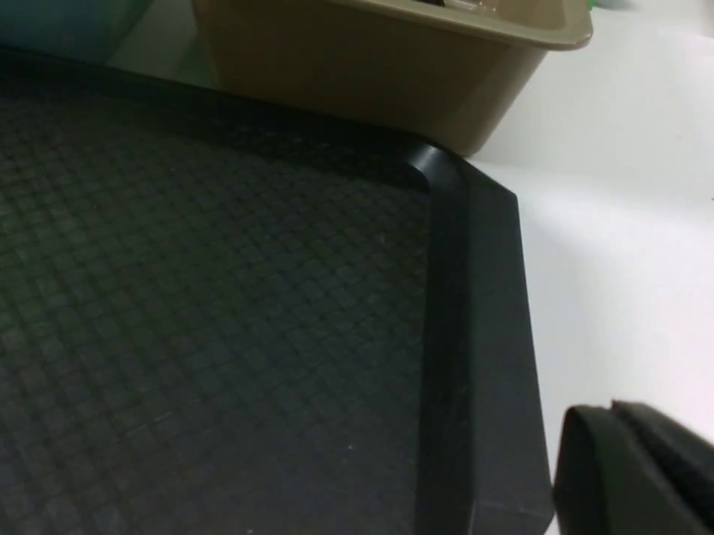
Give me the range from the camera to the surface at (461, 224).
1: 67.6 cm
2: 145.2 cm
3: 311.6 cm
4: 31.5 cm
4: 31.5 cm
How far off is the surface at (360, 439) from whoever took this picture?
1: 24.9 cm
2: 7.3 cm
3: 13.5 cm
1: 24.9 cm
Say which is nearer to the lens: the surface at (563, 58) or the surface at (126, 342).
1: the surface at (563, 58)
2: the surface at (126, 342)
2: the surface at (126, 342)
